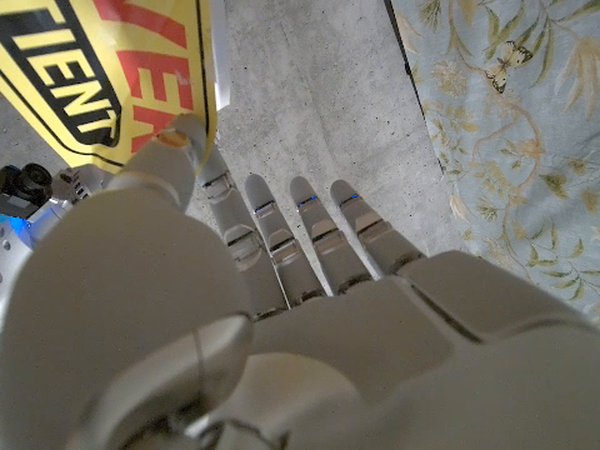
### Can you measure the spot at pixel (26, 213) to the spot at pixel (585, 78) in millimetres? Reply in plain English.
About 645 mm apart.

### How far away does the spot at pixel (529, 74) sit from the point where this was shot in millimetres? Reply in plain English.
Around 465 mm.

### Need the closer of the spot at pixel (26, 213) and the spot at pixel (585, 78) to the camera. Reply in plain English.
The spot at pixel (26, 213) is closer.

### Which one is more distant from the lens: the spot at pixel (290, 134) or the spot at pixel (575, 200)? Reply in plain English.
That would be the spot at pixel (290, 134).

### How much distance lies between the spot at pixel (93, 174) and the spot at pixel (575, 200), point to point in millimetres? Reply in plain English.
Straight line: 683 mm.

